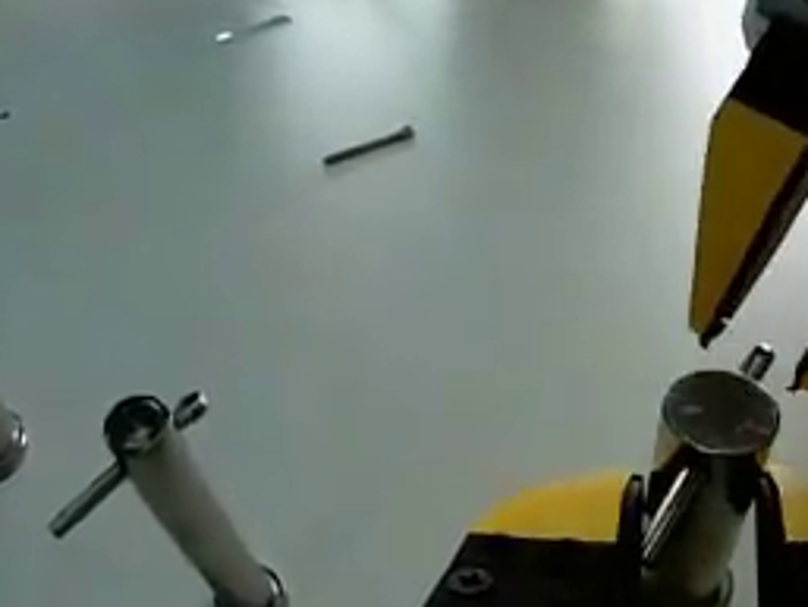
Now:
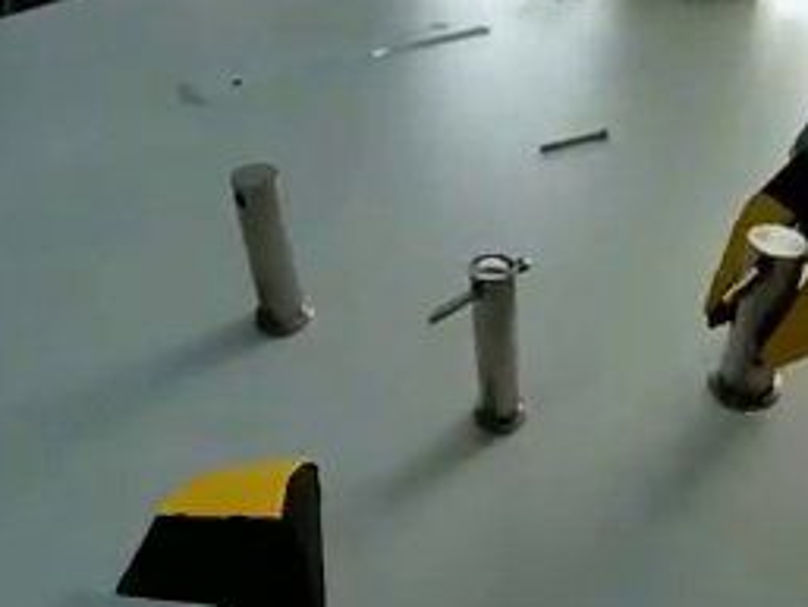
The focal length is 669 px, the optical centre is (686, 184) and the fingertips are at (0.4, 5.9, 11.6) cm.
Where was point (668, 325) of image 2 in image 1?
[487, 417]
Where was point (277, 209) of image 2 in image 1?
out of view
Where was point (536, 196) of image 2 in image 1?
[313, 229]
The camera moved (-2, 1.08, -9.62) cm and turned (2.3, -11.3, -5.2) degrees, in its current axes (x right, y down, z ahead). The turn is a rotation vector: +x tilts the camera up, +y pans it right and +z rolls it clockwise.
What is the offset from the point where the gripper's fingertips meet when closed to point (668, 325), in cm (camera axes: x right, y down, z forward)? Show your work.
In image 1: (487, 417)
Lens distortion: too large to triangulate
Estimated depth ≈ 27.3 cm
Right of the camera ≈ -0.8 cm
Down from the camera ≈ 5.9 cm
From the fingertips = (right, down, depth) - fingertips = (-0.8, 5.9, 27.3) - (0.4, 5.9, 11.6) = (-1.2, 0.0, 15.7) cm
Between the fingers? no
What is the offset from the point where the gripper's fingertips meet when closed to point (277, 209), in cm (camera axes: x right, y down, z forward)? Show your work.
In image 1: out of view, so can't triangulate
Estimated depth ≈ 20.8 cm
Right of the camera ≈ -14.7 cm
Down from the camera ≈ 0.9 cm
From the fingertips = (right, down, depth) - fingertips = (-14.7, 0.9, 20.8) - (0.4, 5.9, 11.6) = (-15.1, -5.0, 9.2) cm
Between the fingers? no
